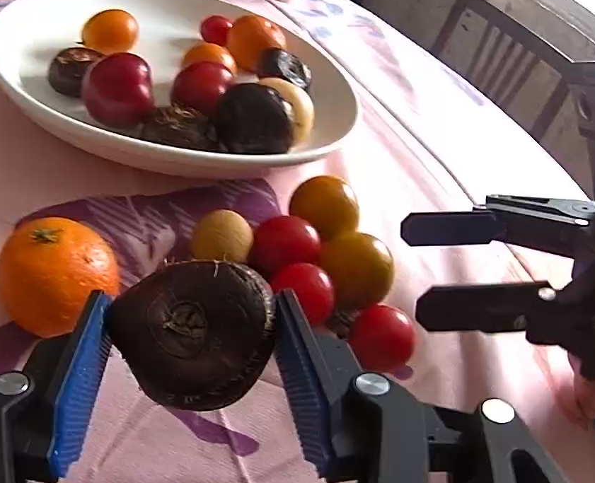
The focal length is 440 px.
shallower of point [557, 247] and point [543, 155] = point [557, 247]
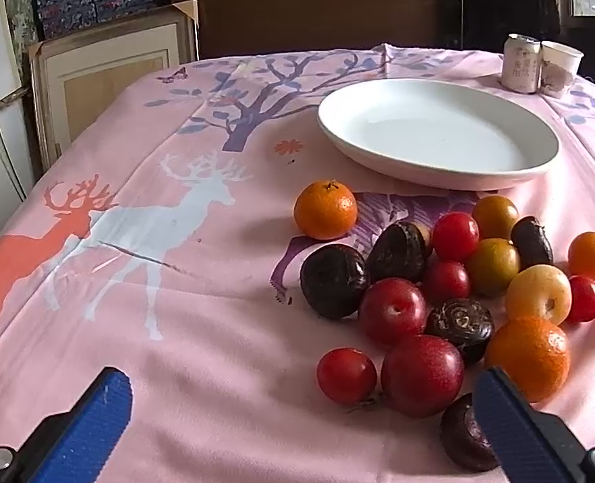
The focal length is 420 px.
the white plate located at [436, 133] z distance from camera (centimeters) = 43
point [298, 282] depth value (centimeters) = 27
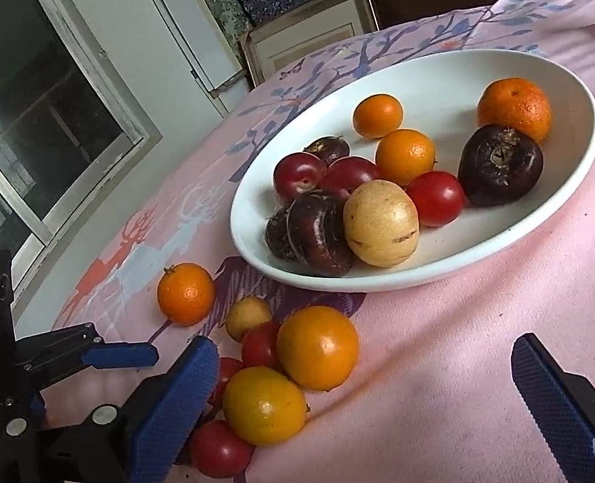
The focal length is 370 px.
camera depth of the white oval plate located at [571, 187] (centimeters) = 12
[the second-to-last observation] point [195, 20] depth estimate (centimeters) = 117
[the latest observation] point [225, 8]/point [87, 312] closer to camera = point [87, 312]
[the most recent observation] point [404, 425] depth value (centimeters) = 13
